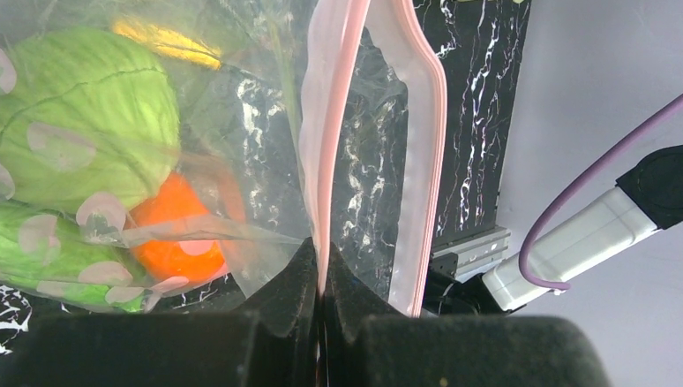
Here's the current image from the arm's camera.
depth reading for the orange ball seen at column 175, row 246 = 25.4 cm
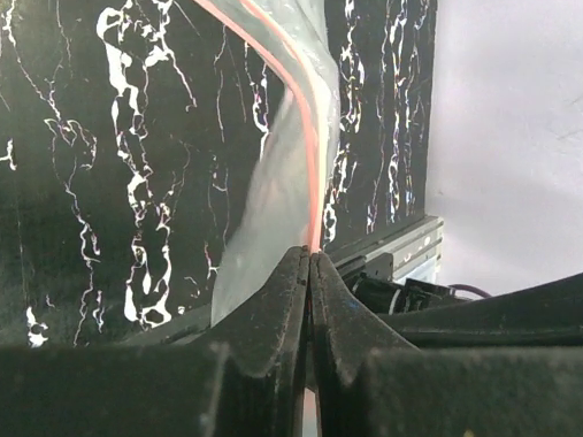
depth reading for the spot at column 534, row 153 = 71.1 cm
